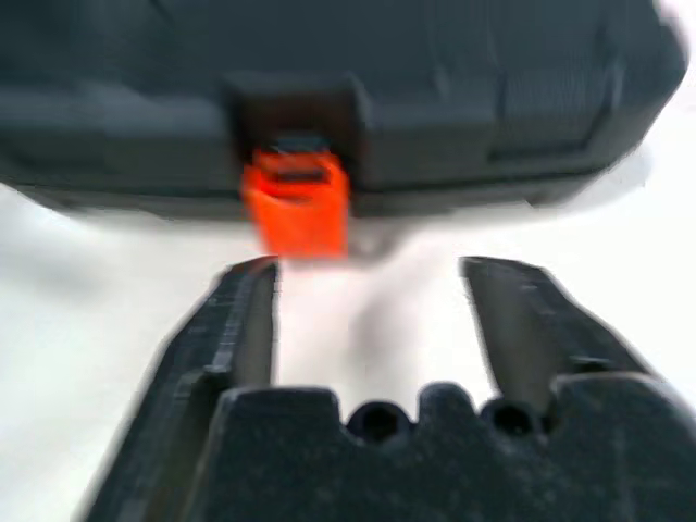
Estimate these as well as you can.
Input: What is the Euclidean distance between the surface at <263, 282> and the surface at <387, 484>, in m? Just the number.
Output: 0.051
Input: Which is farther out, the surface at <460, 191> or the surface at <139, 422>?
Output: surface at <460, 191>
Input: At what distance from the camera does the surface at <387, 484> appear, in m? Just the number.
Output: 0.050
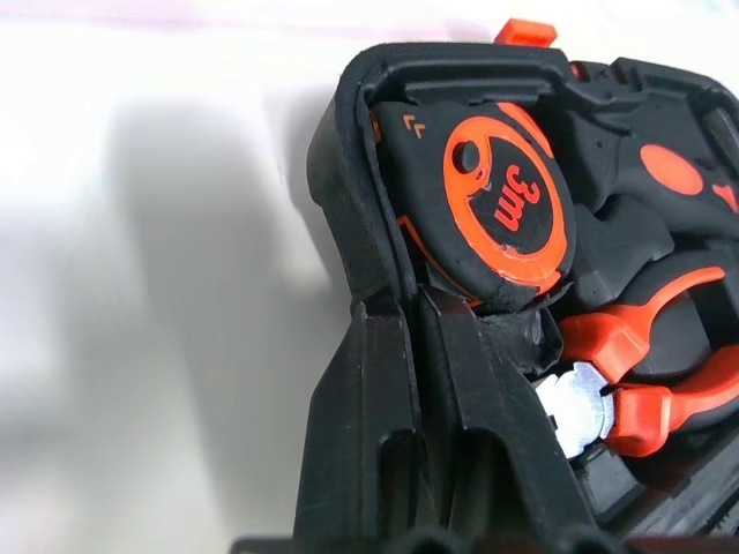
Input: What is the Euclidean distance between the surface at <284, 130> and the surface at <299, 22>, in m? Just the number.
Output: 0.046
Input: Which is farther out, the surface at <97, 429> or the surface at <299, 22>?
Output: surface at <299, 22>
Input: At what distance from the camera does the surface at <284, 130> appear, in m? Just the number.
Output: 0.129
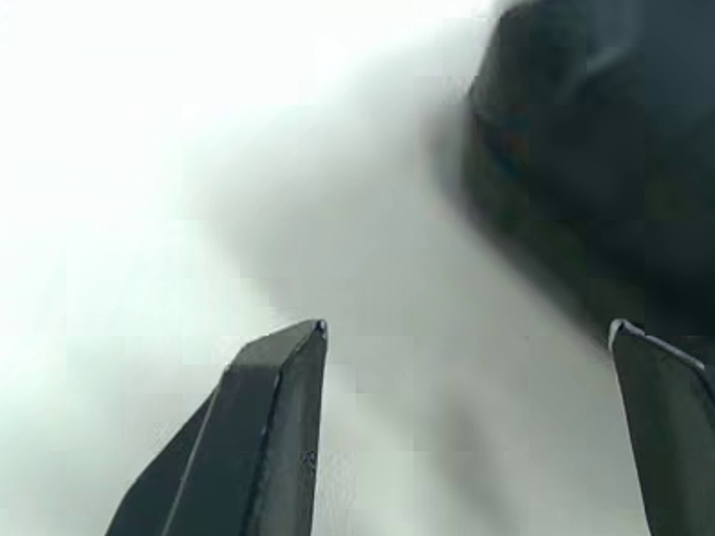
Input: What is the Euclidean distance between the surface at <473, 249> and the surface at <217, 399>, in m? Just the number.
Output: 0.117
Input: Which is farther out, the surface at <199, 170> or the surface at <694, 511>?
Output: surface at <199, 170>
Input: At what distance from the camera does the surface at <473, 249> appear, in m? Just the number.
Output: 0.181
